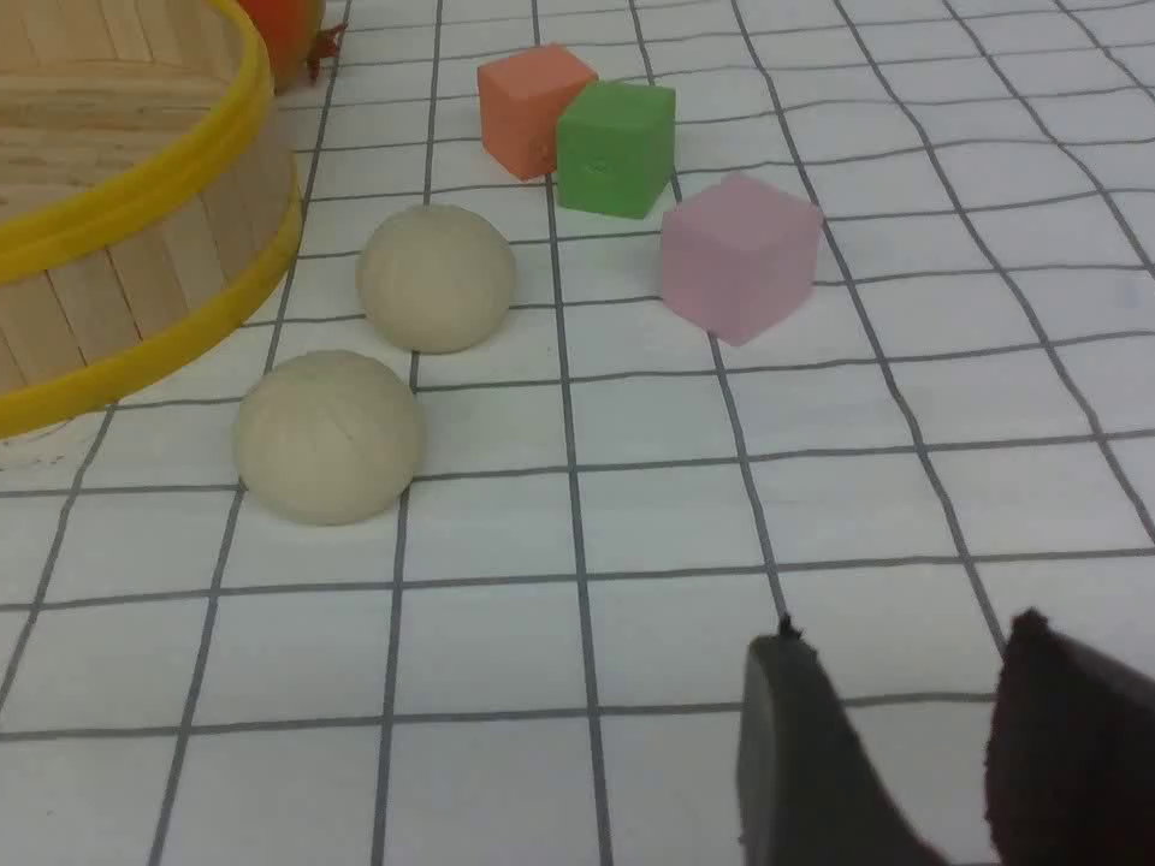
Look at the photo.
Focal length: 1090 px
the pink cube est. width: 52 mm.
